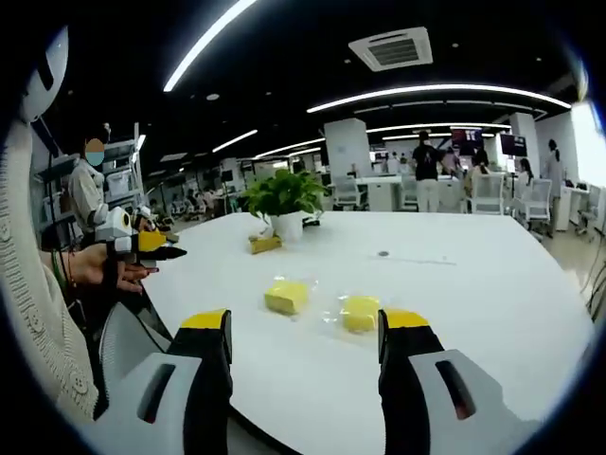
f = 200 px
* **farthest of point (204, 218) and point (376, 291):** point (204, 218)
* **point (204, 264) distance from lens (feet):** 2.5
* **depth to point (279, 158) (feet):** 18.5
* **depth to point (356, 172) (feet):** 18.1
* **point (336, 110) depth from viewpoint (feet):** 16.2
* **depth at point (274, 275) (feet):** 2.0
